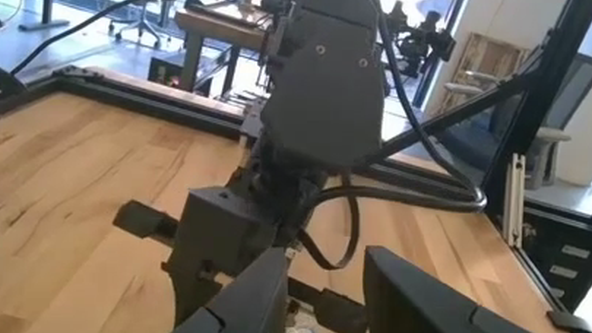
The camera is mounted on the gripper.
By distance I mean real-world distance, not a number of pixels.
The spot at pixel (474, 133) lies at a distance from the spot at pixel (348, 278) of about 2.40m.
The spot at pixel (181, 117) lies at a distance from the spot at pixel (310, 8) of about 0.51m.
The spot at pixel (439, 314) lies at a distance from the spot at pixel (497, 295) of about 0.53m.
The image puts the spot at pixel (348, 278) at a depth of 0.49m.
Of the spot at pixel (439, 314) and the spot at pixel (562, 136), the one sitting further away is the spot at pixel (562, 136).
